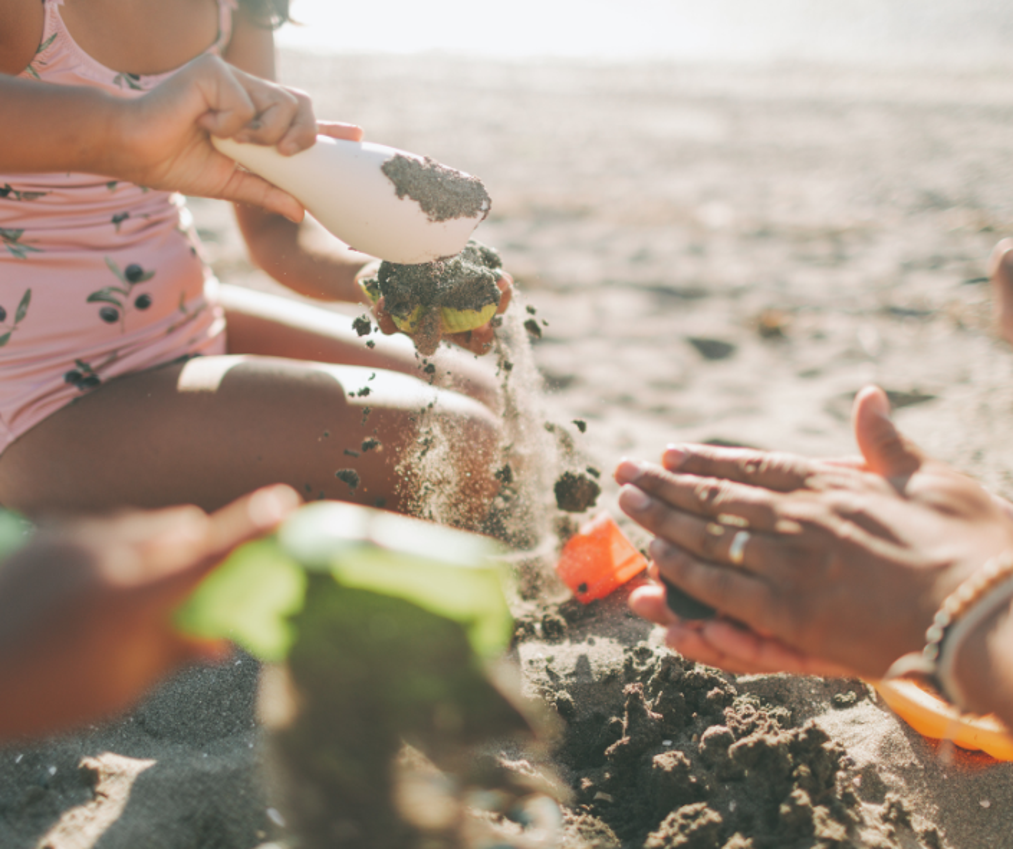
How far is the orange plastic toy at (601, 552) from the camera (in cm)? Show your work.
Edges: (566, 584), (626, 536)
True size: about 6.0 cm
Size in pixels = sqrt((626 - 566)^2 + (584 - 536)^2) = 77 px
Focal length: about 1260 px
Distance from the camera = focal length * true size / size in pixels = 1260 * 6.0 / 77 = 98.2 cm
